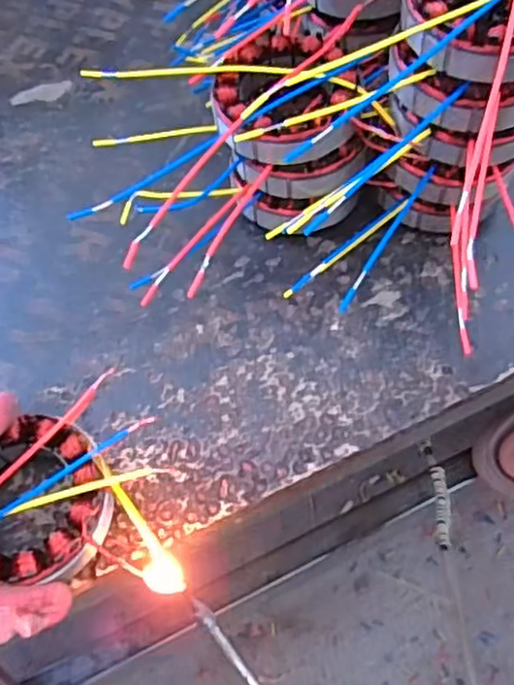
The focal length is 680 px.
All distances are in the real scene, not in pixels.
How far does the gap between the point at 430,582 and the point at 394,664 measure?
0.343ft

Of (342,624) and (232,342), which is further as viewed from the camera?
(342,624)

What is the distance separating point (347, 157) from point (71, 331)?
198 millimetres

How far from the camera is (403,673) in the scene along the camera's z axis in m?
0.817

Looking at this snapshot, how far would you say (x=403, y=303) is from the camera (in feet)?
1.367

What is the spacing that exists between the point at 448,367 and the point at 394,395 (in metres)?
0.037

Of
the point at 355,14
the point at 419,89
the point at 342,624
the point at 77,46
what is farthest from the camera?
the point at 342,624

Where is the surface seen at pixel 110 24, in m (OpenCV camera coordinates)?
(-0.123, -0.267, 0.554)

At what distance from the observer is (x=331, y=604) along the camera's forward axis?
0.859 metres

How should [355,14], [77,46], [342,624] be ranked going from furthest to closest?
1. [342,624]
2. [77,46]
3. [355,14]

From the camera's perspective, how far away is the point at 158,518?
1.190ft

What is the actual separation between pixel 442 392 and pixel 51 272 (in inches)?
10.05

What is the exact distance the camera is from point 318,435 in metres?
0.379

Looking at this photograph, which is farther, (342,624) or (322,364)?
(342,624)

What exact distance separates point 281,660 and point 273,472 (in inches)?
21.74

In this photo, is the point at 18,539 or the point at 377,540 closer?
the point at 18,539

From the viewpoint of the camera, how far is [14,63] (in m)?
0.535

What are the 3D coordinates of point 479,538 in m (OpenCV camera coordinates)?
(0.284, 0.250, 0.878)

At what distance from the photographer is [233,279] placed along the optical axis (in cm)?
42.9

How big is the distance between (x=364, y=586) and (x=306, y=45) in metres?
0.683

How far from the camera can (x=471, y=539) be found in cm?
87.9

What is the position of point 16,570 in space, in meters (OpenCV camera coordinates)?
(-0.112, 0.106, 0.322)

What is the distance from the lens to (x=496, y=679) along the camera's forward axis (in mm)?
809
